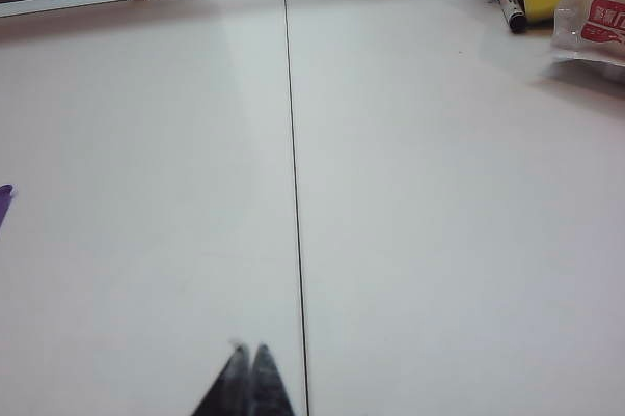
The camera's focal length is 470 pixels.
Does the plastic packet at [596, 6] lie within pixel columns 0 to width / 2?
no
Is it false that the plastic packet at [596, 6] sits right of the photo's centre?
no
